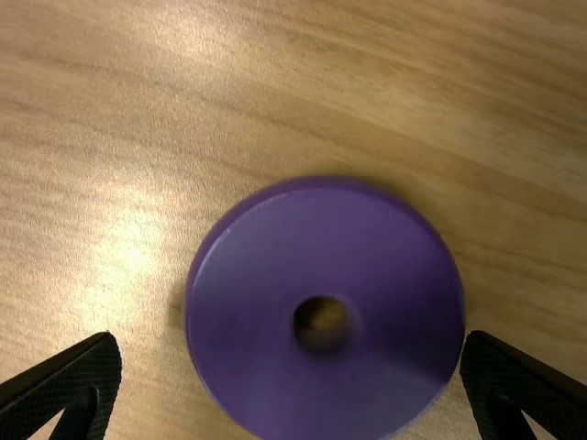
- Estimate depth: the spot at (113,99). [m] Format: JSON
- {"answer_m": 0.107}
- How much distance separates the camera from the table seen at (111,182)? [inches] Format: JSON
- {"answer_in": 4.3}
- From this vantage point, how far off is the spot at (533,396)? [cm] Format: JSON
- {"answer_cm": 6.7}
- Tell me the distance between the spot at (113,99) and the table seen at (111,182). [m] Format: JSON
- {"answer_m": 0.025}
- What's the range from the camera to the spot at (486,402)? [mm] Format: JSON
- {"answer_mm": 82}
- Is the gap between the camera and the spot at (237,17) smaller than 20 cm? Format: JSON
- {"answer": true}
